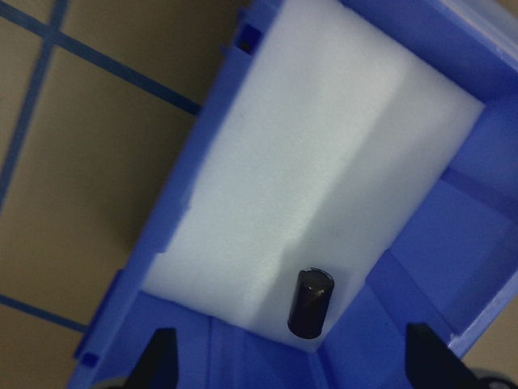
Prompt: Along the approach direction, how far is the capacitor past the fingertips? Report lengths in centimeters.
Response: 17.8

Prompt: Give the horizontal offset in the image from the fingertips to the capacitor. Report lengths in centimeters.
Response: 3.8 right

